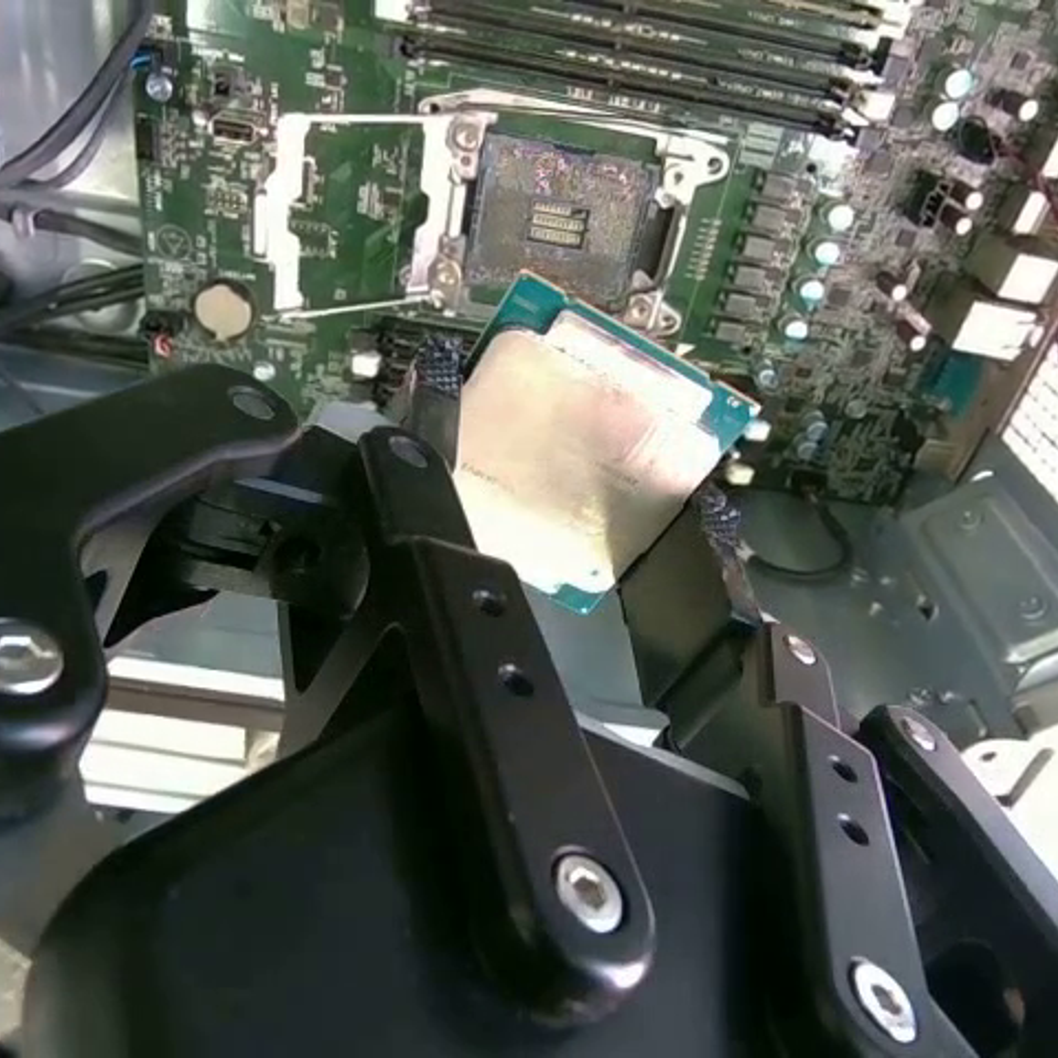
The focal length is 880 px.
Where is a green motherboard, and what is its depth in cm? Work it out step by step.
Position in the image: (710, 166)
Edges: (148, 251), (970, 251)
Size in the image = 970 - 148 = 822 px
True size ≈ 28.7 cm
Depth = focal length · true size / size in the image = 880 · 28.7 / 822 = 30.7 cm
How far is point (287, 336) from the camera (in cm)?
32.6
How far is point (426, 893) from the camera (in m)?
0.06
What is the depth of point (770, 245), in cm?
29.6
